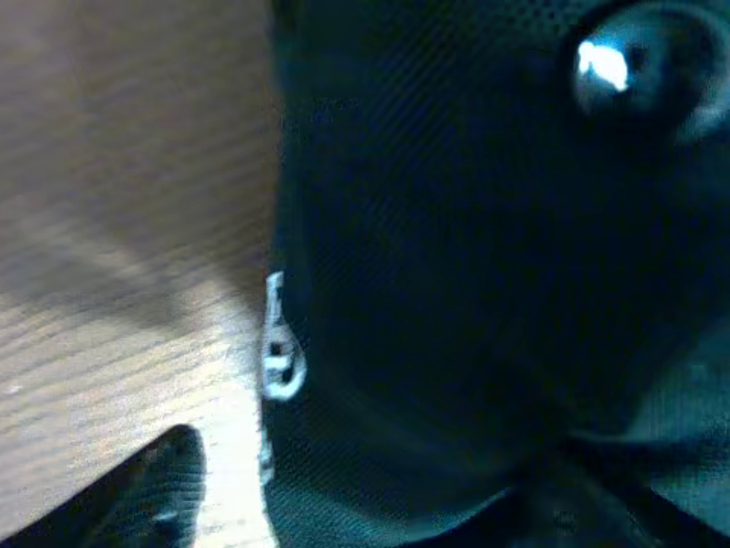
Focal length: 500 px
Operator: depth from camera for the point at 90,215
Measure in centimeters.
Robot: 10.9 centimeters.
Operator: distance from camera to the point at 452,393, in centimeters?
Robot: 10.0 centimeters.
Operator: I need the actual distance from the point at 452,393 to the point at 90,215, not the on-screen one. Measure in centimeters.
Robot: 8.7 centimeters.
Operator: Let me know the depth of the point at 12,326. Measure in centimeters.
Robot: 11.6 centimeters.
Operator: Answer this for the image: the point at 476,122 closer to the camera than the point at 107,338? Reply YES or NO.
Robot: YES.
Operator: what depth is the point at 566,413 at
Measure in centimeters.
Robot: 10.0 centimeters.
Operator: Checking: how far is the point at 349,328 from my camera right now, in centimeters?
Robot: 10.2 centimeters.
